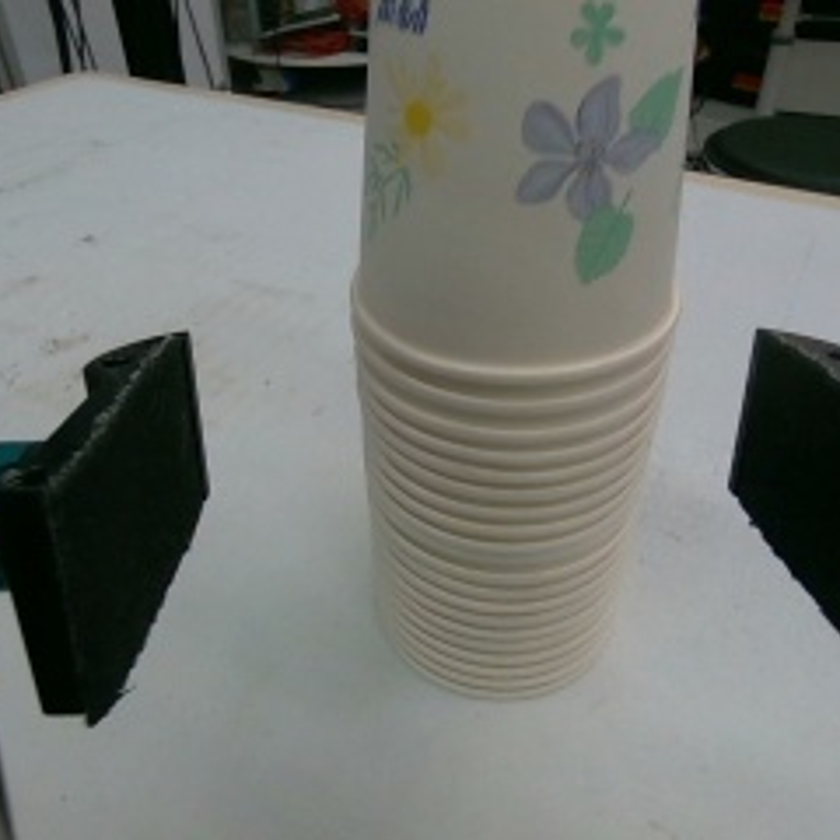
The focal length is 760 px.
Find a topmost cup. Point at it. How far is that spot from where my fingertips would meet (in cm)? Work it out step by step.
Where the fingertips would meet: pixel (469, 463), depth ≈ 11.2 cm
Topmost cup: pixel (526, 92), depth ≈ 11.7 cm
Ahead = object depth - fingertip depth = 11.7 - 11.2 = 0.5 cm
Right of the fingertips ≈ 0.9 cm
Down from the fingertips ≈ -5.7 cm
Straight-line distance = sqrt(ahead^2 + right^2 + down^2) = sqrt(0.5^2 + 0.9^2 + (-5.7)^2) = 5.8 cm
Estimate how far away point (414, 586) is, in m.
0.193
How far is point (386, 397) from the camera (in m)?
0.161
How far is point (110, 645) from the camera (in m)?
0.081
